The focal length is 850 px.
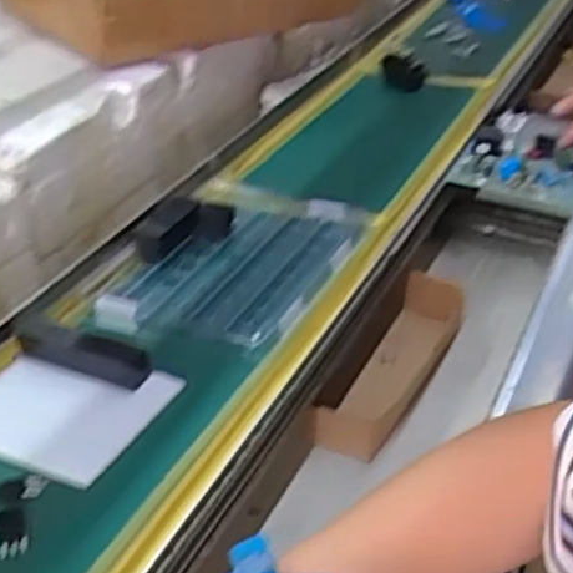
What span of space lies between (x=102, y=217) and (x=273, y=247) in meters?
0.223

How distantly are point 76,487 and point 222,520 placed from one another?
0.092 metres

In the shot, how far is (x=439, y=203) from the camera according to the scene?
0.876 metres

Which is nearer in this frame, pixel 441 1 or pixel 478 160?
pixel 478 160

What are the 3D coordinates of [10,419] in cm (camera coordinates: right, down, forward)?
(-18.2, 8.9, 58.2)

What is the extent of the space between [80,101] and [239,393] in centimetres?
38.9

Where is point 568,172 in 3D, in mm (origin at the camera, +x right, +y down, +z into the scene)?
(297, -120, 879)

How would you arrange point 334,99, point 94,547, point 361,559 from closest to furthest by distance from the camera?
point 361,559 < point 94,547 < point 334,99

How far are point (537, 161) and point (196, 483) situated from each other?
555mm

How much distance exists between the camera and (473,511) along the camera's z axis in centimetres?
42.7

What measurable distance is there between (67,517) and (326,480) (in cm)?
26.8

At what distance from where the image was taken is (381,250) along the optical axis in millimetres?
751

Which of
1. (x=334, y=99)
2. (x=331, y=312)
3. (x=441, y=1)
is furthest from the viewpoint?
(x=441, y=1)

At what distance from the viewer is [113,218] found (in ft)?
2.957

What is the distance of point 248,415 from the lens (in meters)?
0.581

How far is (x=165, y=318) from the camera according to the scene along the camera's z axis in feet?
2.162

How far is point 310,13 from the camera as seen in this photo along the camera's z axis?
103.8cm

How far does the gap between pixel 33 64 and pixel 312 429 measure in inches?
18.60

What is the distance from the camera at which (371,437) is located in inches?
26.84

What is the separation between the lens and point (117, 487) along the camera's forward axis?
530mm

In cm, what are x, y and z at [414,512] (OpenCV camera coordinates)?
(6.6, 11.8, 42.8)

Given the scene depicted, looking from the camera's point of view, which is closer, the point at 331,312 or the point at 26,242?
the point at 331,312
